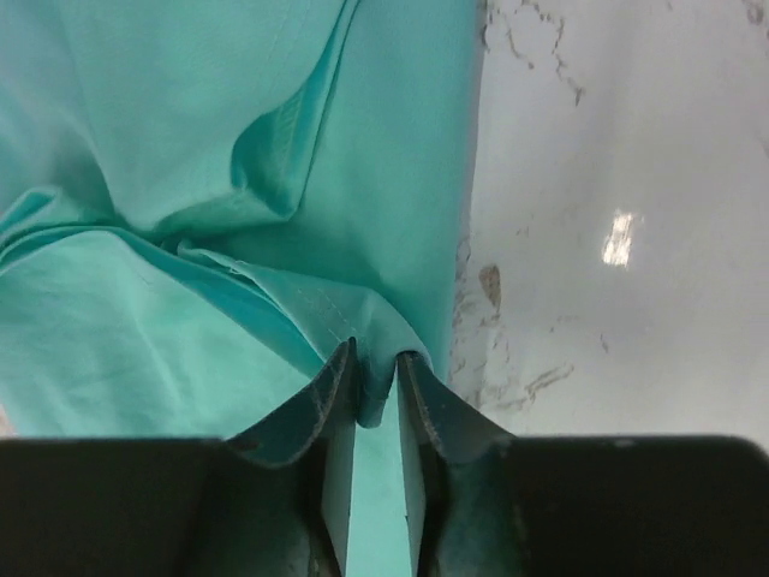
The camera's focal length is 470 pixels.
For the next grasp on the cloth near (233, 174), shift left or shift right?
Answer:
left
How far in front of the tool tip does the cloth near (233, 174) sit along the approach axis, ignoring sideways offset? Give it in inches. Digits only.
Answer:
1.8
